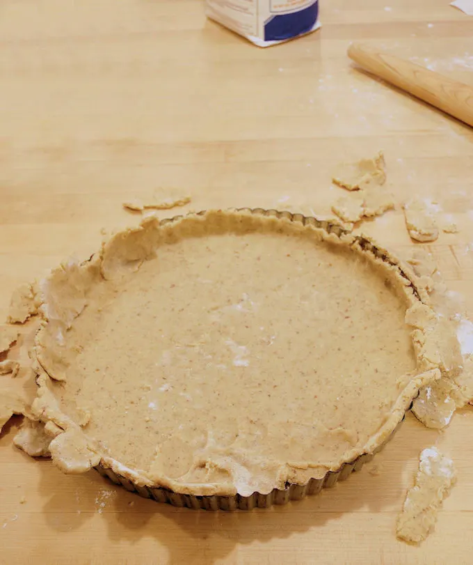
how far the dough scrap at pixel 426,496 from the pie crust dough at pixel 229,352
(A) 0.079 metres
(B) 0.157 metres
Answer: B
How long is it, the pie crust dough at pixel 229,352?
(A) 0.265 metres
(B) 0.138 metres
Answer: A
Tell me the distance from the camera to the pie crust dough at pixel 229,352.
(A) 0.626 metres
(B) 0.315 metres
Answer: A
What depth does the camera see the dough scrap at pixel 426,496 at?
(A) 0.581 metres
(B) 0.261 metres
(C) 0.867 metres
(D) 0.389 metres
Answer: A
